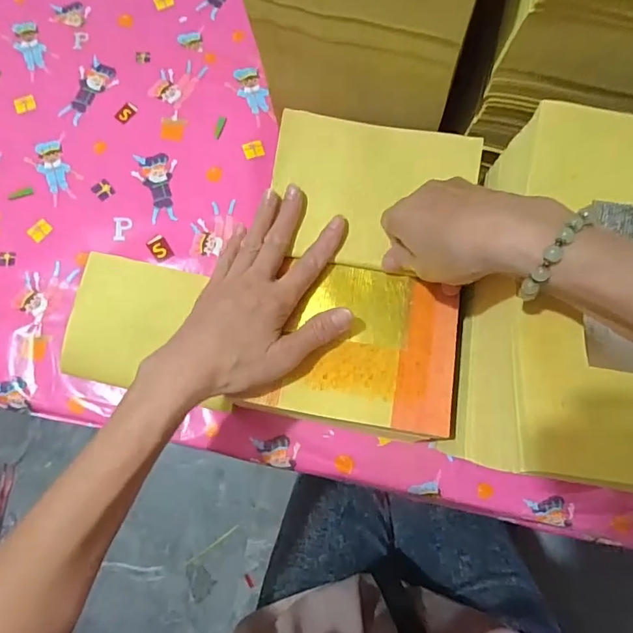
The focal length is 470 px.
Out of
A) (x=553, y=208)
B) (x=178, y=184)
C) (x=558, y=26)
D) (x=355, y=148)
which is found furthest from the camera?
(x=178, y=184)

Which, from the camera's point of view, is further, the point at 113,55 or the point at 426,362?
the point at 113,55

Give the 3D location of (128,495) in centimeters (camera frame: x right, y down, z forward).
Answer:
(-11.6, 11.1, 29.4)

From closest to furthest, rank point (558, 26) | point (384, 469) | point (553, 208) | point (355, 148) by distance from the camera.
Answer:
point (553, 208) → point (558, 26) → point (355, 148) → point (384, 469)

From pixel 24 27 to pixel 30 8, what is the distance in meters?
0.026

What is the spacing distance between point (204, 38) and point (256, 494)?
37.64 inches

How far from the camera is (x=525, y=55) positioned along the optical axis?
315mm

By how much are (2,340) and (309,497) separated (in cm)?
39.2

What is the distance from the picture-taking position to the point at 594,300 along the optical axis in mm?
238

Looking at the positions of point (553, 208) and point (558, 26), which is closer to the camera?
point (553, 208)

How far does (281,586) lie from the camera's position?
0.560 m

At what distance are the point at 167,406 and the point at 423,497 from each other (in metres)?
0.256

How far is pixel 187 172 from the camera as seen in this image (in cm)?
48.9

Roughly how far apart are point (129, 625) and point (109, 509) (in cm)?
99.5

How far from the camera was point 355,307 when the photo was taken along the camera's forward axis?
363 mm

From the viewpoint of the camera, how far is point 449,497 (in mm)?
425

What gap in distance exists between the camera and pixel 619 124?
0.295 m

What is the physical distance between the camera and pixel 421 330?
0.358 metres

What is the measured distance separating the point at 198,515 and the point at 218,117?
3.029 feet

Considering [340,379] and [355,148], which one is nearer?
[340,379]

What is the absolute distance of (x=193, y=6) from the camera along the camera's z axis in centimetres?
53.4

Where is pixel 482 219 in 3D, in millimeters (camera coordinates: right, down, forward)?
(89, -52, 255)

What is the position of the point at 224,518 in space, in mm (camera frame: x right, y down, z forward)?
(-217, 476, 1115)
